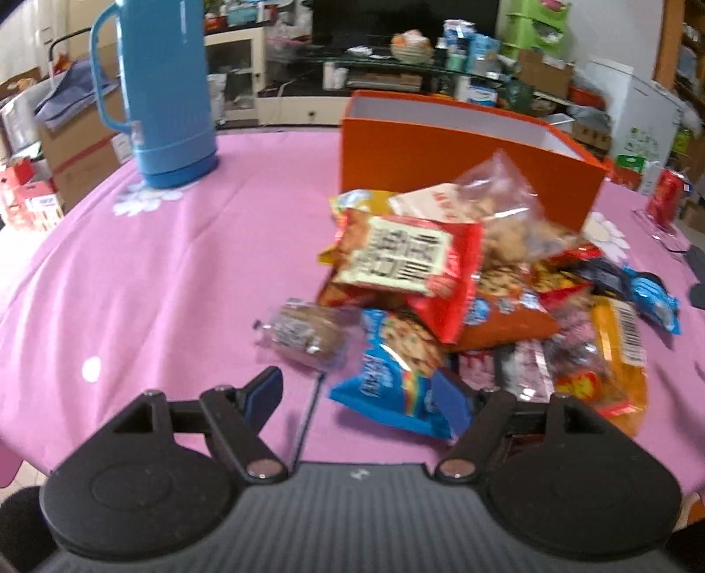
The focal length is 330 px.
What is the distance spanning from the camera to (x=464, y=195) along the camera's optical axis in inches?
9.64

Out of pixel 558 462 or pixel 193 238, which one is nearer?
pixel 558 462

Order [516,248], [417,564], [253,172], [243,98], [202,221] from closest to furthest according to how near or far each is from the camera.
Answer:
[417,564] → [516,248] → [202,221] → [253,172] → [243,98]

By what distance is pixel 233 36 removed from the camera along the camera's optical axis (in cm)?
120.2

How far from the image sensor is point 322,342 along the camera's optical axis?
0.183 meters

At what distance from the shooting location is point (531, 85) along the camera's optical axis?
1.179m

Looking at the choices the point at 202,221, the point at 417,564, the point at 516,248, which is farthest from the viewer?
the point at 202,221

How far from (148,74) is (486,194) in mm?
408

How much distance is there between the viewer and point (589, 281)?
0.231 metres

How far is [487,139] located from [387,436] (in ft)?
0.831

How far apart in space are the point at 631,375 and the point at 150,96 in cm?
54.6

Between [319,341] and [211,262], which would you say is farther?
[211,262]

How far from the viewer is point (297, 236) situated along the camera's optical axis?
299 mm

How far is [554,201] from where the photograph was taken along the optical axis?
288 mm

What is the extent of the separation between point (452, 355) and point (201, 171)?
0.396 metres

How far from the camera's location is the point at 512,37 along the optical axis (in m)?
1.328

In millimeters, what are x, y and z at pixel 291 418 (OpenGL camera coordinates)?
(-41, -73, -176)

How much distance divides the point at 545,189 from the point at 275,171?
32.9 cm

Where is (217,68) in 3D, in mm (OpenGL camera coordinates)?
(-796, 1216, -1346)

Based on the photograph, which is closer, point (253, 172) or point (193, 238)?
point (193, 238)

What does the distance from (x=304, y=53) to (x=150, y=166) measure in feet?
4.804

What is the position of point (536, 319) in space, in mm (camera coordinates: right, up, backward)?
(98, -15, -166)

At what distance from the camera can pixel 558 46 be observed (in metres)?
1.247
